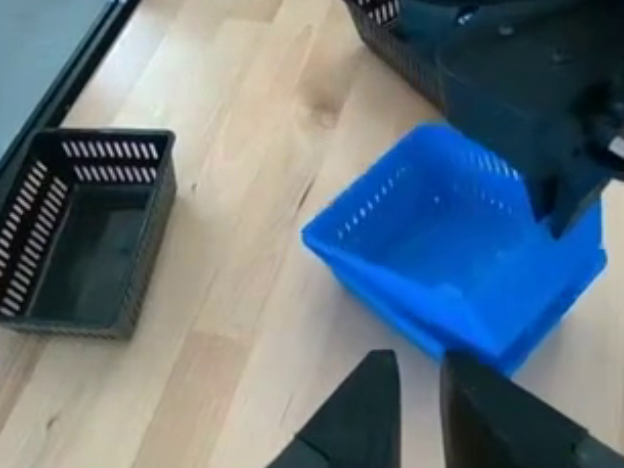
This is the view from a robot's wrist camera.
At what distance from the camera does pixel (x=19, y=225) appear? 48.9 centimeters
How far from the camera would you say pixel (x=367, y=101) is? 55.3 centimeters
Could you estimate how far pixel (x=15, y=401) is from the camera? 44.6 centimeters
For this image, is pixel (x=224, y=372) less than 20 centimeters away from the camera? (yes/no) No
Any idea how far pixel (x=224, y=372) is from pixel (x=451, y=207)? 19.4 centimeters
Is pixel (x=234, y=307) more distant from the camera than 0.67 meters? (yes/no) No
